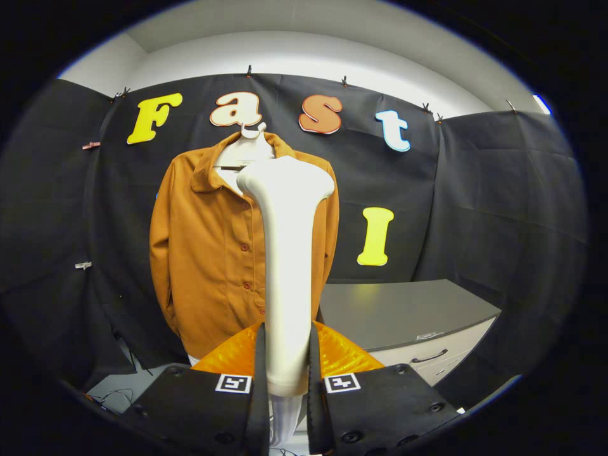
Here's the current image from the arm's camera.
For the brown button-up shirt seen at [205, 253] versus the white garment steamer seen at [288, 253], closer to the camera is the white garment steamer.
The grey cabinet seen at [405, 310] is at a depth of 41.9 cm.
Going straight from the white garment steamer seen at [288, 253] to point [154, 162] covers 93.8 cm.
In camera coordinates, point [154, 162] has a depth of 70.0 cm.
